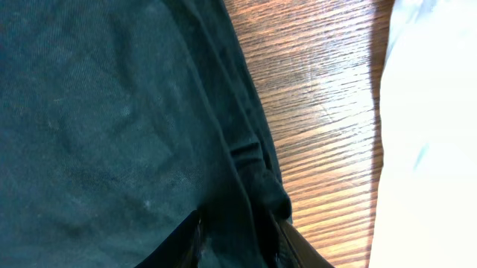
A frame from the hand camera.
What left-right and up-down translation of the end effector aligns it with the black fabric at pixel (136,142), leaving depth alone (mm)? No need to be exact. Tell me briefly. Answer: About 42 mm to the left and 25 mm up.
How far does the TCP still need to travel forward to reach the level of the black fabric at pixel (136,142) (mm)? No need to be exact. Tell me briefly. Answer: Roughly 19 mm ahead of the tips.
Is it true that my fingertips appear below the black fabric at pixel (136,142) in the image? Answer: Yes.
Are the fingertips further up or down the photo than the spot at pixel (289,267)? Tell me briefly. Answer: The fingertips are further up in the photo.
